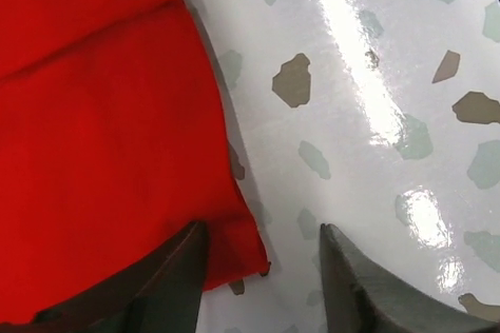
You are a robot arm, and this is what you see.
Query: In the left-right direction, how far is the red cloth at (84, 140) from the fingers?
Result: 6.7cm left
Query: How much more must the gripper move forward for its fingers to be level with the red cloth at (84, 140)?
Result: 2.9cm
